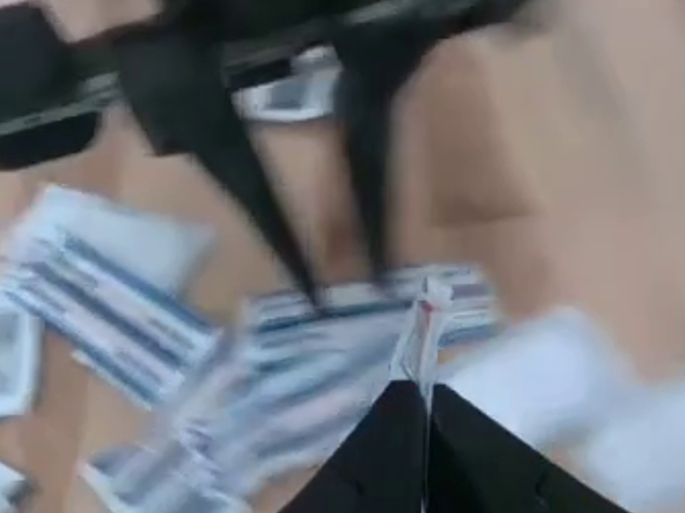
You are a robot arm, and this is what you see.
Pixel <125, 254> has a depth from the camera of 26.4 cm.
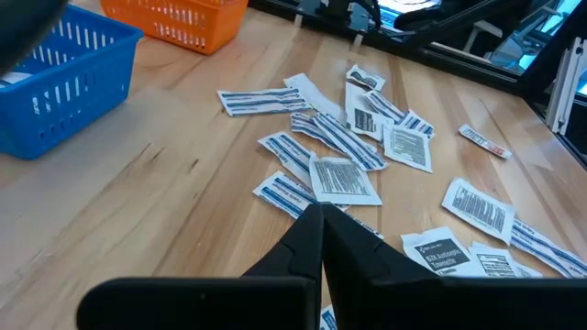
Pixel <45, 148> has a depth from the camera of 18.1 cm.
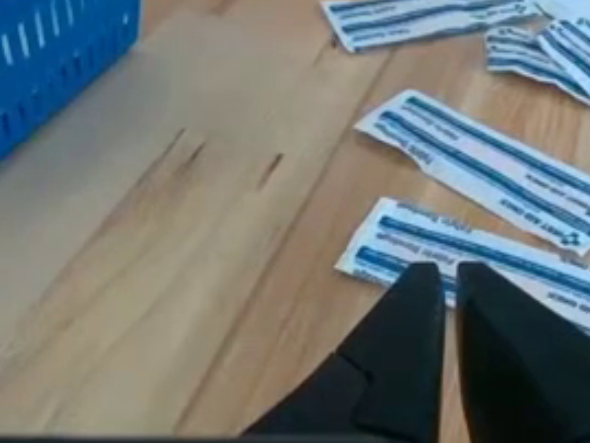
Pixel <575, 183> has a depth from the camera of 22.3 cm.
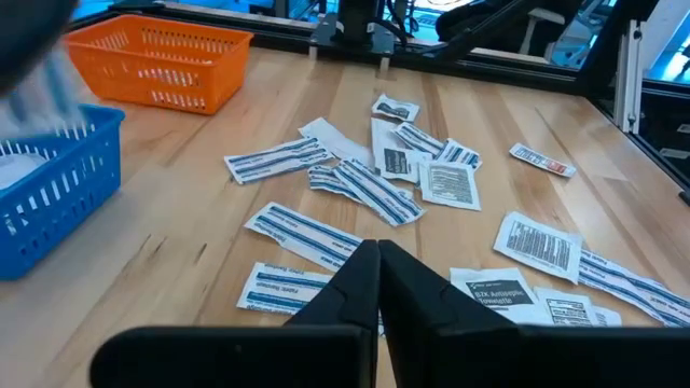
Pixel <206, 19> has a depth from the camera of 56.8 cm.
